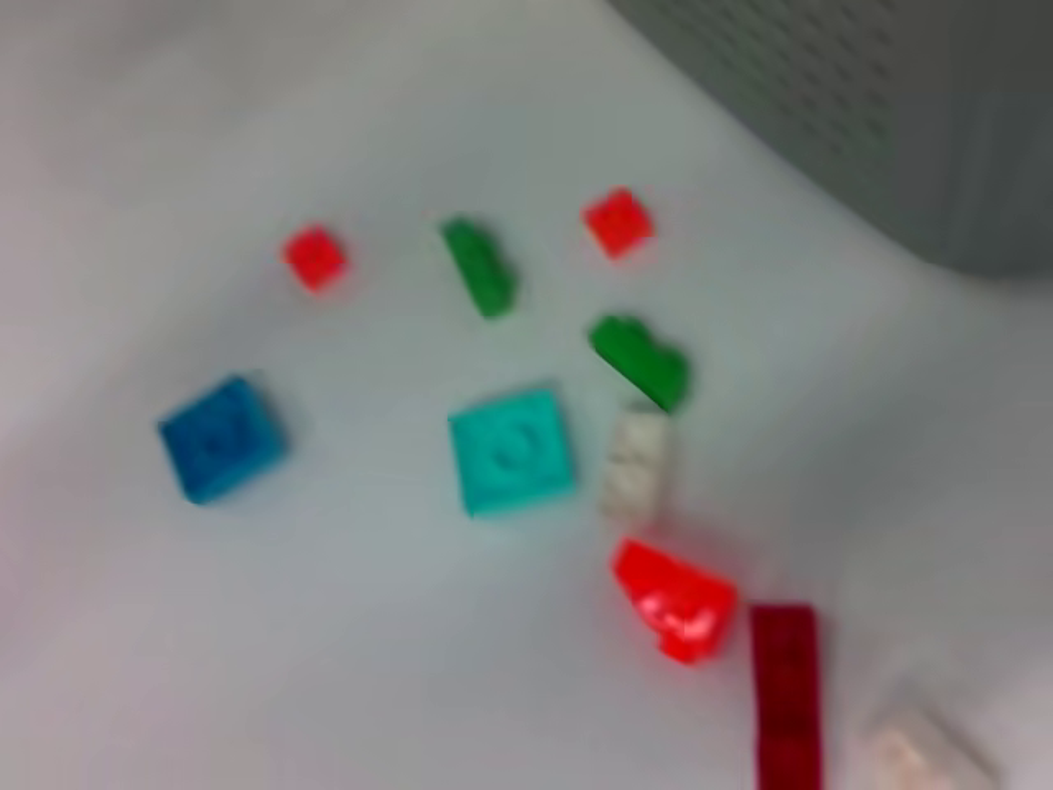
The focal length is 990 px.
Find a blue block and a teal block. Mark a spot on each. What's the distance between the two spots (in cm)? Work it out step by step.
Blue block: at (222, 435), depth ≈ 31.7 cm
Teal block: at (512, 450), depth ≈ 28.9 cm
Difference across the image ≈ 9.2 cm
Depth difference = 31.7 - 28.9 = 2.8 cm
Distance = √(difference across the image² + depth difference²) = √(9.2² + 2.8²) = 9.6 cm
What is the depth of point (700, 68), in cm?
30.5
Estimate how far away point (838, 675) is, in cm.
25.2
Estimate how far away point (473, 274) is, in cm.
31.1
